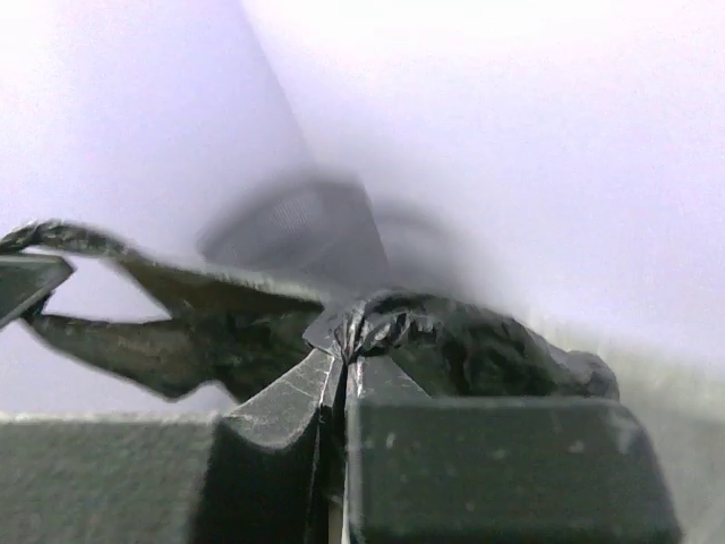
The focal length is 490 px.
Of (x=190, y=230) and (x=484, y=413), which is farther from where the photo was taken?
(x=190, y=230)

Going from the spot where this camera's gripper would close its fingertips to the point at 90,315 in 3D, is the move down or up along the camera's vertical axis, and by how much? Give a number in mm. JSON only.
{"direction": "down", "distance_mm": 48}

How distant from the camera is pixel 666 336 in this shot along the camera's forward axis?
667 millimetres

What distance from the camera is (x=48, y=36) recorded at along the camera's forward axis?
641 mm

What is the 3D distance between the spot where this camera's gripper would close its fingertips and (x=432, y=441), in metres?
0.12

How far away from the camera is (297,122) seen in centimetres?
92.9

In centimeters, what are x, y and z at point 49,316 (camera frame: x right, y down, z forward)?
(-19.0, 2.7, 30.1)

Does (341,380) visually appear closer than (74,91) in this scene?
Yes

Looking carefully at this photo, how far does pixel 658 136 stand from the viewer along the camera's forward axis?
50.0cm

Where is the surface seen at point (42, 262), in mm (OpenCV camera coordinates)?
(-191, -6, 295)

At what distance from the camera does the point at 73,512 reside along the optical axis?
3.0cm

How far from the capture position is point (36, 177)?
0.67 meters

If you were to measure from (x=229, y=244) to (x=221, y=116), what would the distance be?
215 mm

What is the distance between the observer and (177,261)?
0.83m

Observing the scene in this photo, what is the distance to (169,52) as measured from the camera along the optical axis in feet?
2.45

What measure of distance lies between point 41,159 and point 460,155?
1.886 ft

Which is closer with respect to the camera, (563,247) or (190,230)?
(563,247)

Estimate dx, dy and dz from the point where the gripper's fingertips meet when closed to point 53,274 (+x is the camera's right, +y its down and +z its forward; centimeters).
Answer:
(-18.3, -1.6, 14.8)

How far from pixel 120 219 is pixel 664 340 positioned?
81.3 centimetres

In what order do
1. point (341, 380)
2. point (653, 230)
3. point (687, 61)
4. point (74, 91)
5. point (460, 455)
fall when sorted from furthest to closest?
point (74, 91)
point (653, 230)
point (687, 61)
point (341, 380)
point (460, 455)

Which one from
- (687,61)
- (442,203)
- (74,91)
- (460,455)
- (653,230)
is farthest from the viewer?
(442,203)

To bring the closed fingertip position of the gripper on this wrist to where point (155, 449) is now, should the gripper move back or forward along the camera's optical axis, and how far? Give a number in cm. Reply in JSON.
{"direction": "back", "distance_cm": 11.7}

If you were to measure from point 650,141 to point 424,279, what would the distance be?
0.54 m

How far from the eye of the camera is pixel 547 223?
0.68 m

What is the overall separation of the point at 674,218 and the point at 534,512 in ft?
2.06

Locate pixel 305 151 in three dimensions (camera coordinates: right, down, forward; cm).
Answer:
(-11.1, -23.6, 96.2)

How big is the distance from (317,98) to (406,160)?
0.19 m
